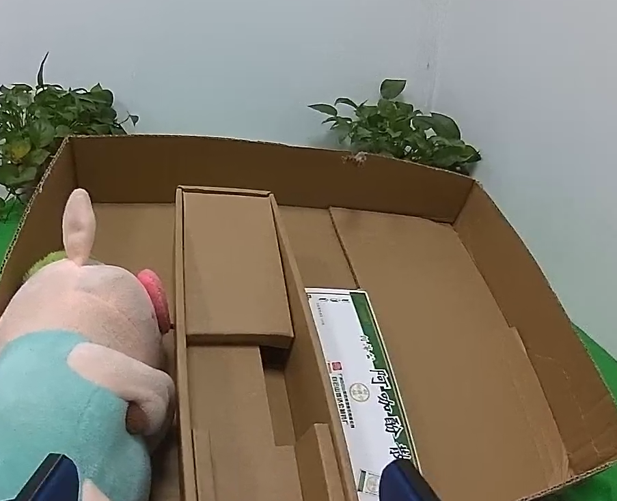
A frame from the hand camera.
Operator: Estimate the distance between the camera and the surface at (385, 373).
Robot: ~26.0 centimeters.
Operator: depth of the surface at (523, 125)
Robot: ~84.5 centimeters.
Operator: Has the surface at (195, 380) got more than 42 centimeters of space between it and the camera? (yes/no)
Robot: No.
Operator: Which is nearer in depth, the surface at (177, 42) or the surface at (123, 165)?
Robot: The surface at (123, 165).
